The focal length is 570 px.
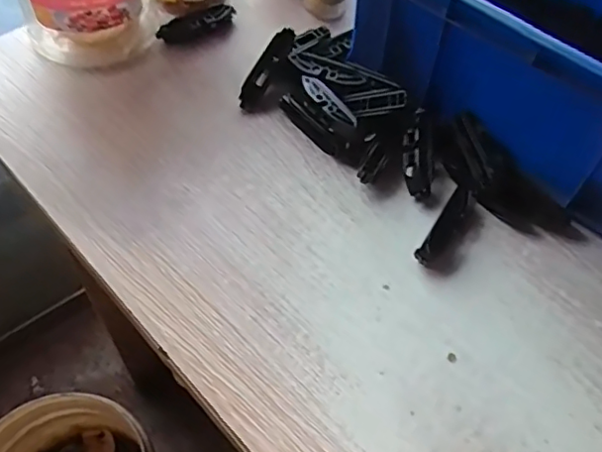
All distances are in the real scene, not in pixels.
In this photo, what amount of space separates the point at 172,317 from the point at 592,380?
11.16 inches

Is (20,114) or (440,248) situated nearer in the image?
(440,248)

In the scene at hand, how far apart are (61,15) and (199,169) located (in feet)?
0.60

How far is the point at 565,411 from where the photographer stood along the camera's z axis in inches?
14.45

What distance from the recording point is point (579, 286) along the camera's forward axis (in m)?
0.42

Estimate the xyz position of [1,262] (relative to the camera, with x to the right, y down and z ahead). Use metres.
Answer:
(-0.653, 0.079, 1.253)

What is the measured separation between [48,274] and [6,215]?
0.23 m

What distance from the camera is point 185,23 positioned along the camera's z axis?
54.6 cm

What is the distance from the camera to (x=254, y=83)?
1.684ft

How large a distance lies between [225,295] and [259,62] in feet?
0.73

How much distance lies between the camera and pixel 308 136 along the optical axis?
19.34 inches

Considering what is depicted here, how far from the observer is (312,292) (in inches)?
16.05

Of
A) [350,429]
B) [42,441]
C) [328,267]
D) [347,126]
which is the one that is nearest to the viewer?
[350,429]

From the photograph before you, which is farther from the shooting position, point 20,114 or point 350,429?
point 20,114

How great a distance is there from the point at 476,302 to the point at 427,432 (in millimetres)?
101

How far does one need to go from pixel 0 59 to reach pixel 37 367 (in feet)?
2.59

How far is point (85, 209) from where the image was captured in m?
0.44

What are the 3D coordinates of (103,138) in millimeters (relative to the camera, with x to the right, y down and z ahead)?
(-166, -74, 484)

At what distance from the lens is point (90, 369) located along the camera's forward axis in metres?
1.14

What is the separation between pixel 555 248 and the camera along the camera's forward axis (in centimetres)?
43.8

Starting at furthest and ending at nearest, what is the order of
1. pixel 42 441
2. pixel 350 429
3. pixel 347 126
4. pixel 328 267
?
pixel 42 441, pixel 347 126, pixel 328 267, pixel 350 429

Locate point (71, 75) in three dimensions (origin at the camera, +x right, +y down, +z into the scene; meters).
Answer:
(-0.209, -0.137, 0.523)
